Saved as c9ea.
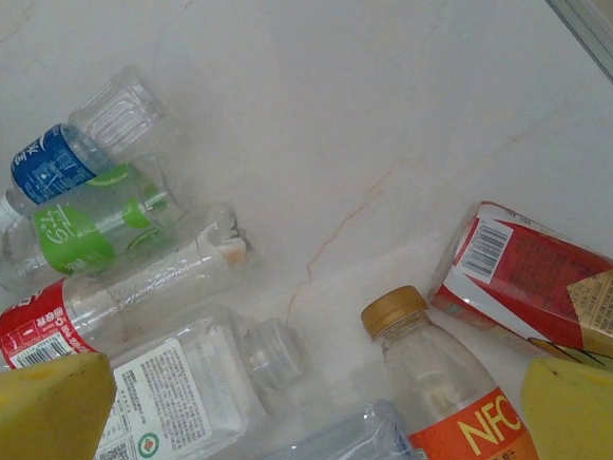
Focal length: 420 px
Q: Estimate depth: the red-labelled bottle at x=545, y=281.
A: ~0.215 meters
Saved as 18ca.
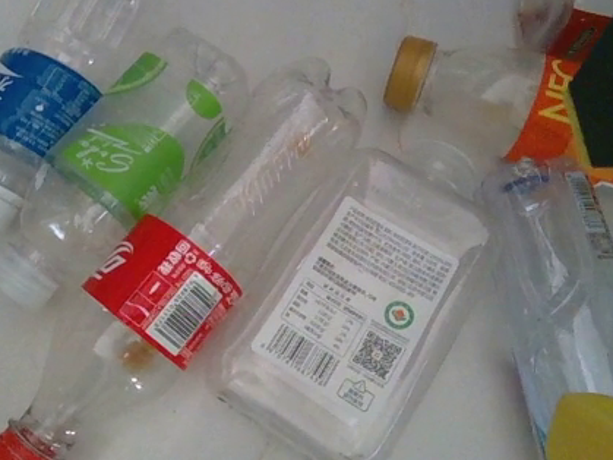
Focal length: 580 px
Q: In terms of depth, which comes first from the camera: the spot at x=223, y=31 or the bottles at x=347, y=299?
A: The bottles at x=347, y=299
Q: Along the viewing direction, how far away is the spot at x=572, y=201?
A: ~0.301 meters
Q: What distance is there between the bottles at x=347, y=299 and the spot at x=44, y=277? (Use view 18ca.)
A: ~0.142 meters
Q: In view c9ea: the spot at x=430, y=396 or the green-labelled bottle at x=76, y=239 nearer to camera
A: The spot at x=430, y=396
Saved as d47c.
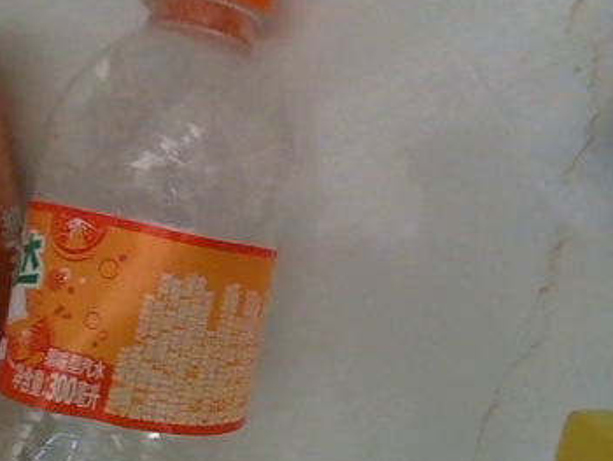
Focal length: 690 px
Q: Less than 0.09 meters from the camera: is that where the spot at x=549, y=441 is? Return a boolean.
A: False
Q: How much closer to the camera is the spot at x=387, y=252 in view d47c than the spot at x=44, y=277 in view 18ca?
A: 0.087 meters
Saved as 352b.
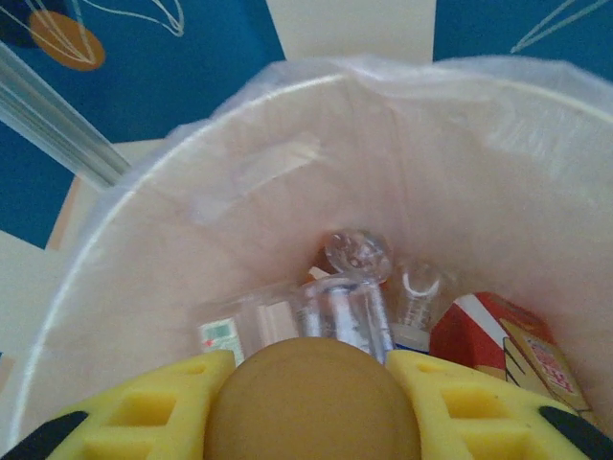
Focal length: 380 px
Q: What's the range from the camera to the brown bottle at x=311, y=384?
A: ~0.072 meters
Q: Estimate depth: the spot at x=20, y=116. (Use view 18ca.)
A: ~0.268 meters
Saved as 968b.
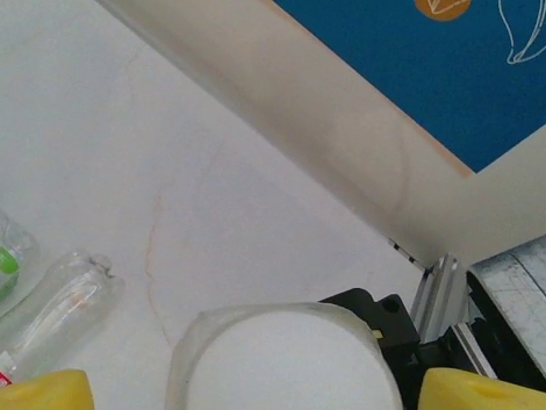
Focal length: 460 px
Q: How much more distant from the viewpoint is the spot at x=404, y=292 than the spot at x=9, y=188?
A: ~0.189 meters
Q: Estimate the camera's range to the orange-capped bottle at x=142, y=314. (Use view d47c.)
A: ~0.137 meters
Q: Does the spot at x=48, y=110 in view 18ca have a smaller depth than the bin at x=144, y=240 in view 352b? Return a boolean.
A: False
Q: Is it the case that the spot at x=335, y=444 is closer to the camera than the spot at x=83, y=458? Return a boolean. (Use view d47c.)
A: False
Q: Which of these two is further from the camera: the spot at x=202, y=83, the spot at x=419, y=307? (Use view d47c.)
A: The spot at x=419, y=307
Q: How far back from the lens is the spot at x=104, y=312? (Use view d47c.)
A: ~0.137 meters
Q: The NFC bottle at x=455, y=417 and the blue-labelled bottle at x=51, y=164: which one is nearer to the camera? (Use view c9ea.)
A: The NFC bottle
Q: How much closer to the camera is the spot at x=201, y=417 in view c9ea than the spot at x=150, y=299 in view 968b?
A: 0.199 meters
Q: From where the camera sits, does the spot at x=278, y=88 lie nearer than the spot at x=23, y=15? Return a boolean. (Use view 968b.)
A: False
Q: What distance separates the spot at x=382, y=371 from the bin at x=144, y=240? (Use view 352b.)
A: ~0.157 meters
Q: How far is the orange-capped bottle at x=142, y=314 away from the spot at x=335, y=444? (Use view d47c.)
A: ~0.073 meters
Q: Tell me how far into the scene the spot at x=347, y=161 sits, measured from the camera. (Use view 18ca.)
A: ~0.289 meters
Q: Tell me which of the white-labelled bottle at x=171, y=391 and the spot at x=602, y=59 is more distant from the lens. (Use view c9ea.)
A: The spot at x=602, y=59
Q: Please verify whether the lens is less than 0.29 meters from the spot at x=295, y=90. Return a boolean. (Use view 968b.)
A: False
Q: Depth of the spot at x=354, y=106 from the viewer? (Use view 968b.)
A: ~0.630 meters
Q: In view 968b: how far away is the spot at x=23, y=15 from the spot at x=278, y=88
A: ~0.339 meters
